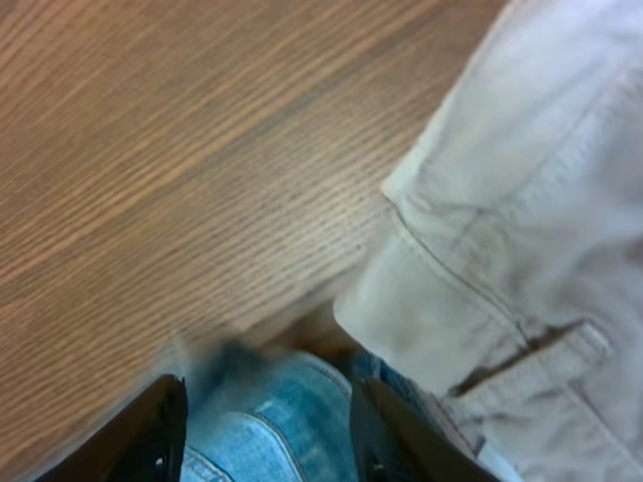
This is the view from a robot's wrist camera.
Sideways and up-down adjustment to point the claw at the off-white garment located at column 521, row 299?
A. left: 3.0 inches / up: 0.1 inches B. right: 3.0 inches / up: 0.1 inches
B.

